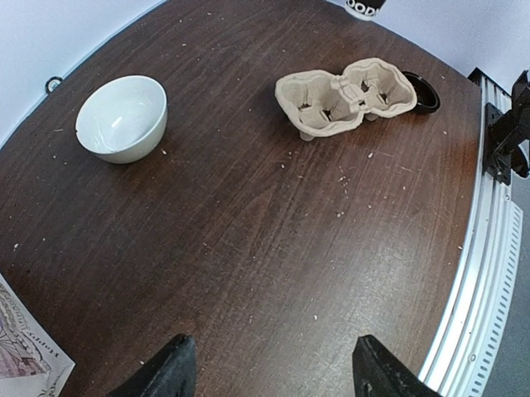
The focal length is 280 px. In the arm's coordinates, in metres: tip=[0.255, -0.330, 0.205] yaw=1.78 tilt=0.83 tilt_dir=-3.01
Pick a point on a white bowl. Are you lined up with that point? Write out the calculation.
White bowl: at (122, 120)
Where the gripper would land if lowered vertically: (259, 330)
Gap right in the image: about -0.191 m
Gap up in the image: about 0.239 m
Image right, in the arm's axes = (cos(yaw), sin(yaw)) = (cos(1.78), sin(1.78)) = (-0.208, 0.978)
Image up, in the arm's axes = (-sin(yaw), cos(yaw)) = (-0.978, -0.208)
Move = gap right * image right + gap up * image up = -0.191 * (-0.208, 0.978) + 0.239 * (-0.978, -0.208) = (-0.194, -0.237) m
New position = tip + move = (0.255, -0.330) + (-0.194, -0.237) = (0.061, -0.567) m
Distance to move = sqrt((-0.194)^2 + (-0.237)^2) = 0.306 m
Lined up (within 0.02 m)? 0.306 >= 0.02, so no
